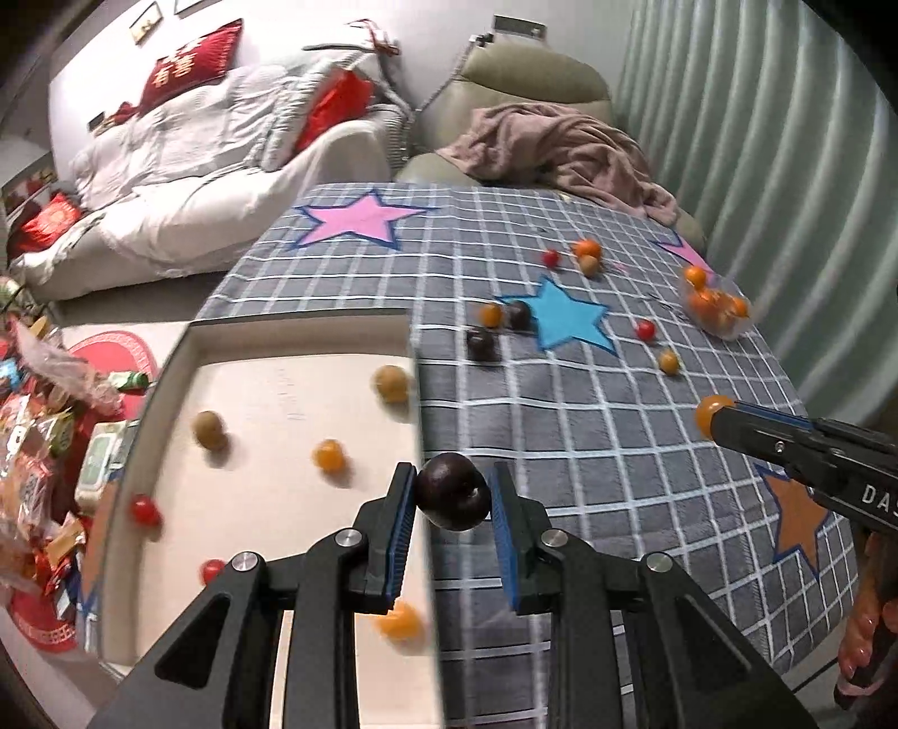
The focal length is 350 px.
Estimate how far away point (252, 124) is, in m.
1.039
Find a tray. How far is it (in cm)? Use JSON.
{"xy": [288, 381], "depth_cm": 25.2}
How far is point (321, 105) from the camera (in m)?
0.793
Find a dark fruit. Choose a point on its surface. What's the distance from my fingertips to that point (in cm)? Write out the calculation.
Where the fingertips would meet: pixel (452, 473), depth: about 13.1 cm
Dark fruit: pixel (450, 487), depth: about 10.8 cm
Ahead = object depth - fingertip depth = 10.8 - 13.1 = -2.3 cm
Right of the fingertips: about -0.1 cm
Down from the fingertips: about -0.2 cm
Distance = sqrt(ahead^2 + right^2 + down^2) = sqrt((-2.3)^2 + (-0.1)^2 + (-0.2)^2) = 2.3 cm
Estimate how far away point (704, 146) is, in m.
0.744
